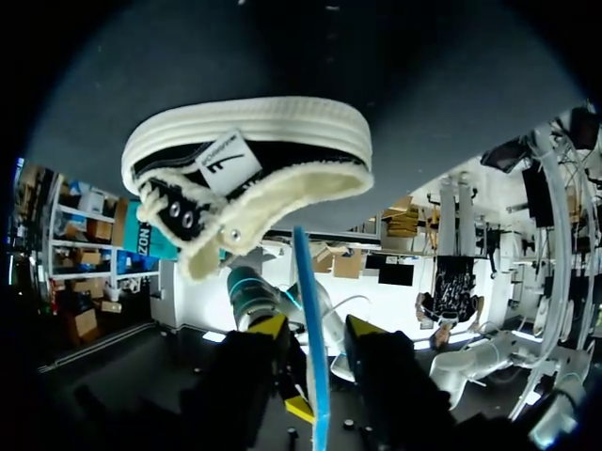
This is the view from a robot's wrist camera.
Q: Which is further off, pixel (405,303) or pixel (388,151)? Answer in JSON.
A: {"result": "pixel (405,303)"}
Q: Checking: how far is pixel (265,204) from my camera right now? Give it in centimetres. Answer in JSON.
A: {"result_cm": 17}
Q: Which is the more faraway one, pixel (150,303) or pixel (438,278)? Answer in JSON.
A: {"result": "pixel (150,303)"}
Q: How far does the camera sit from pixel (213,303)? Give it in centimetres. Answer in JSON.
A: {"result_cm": 337}
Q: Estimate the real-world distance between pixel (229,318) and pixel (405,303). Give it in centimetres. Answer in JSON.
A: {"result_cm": 333}
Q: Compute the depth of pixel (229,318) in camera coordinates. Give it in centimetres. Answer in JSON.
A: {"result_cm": 338}
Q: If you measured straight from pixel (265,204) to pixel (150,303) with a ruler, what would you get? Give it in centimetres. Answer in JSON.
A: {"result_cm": 460}
